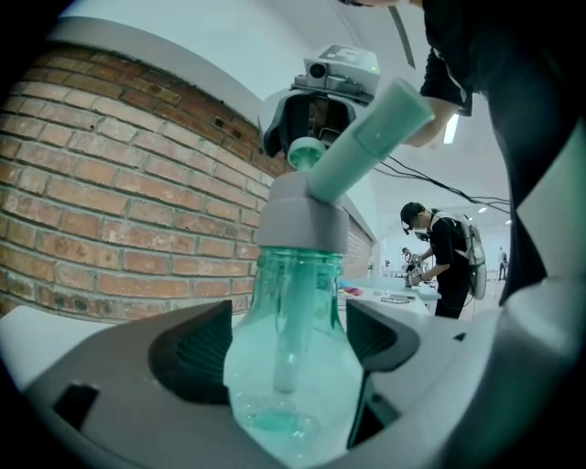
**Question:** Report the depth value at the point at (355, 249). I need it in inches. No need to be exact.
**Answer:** The point at (355, 249) sits about 63 inches away.

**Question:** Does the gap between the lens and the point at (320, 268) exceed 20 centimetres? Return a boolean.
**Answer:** False

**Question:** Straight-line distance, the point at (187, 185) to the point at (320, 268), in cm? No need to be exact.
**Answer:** Straight line: 40 centimetres.

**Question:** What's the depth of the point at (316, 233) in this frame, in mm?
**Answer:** About 69 millimetres from the camera.

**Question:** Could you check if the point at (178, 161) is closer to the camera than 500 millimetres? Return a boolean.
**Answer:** True

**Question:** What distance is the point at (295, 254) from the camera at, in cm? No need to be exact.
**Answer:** That's 7 centimetres.

